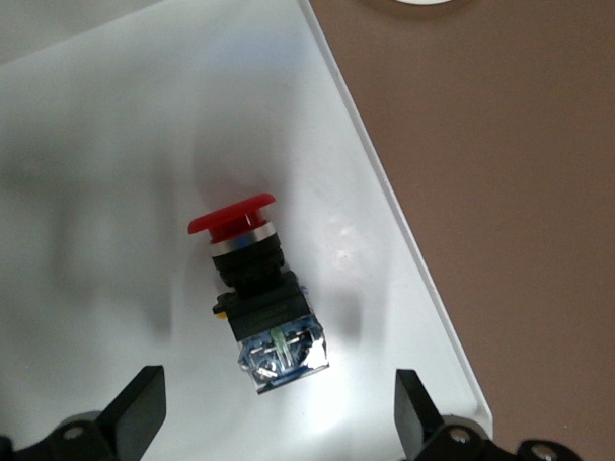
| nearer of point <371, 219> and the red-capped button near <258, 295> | The red-capped button near <258, 295>. |
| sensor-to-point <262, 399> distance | 18.8 centimeters. |
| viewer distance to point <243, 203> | 16.3 centimeters. |
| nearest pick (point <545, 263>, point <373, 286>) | Point <373, 286>. |
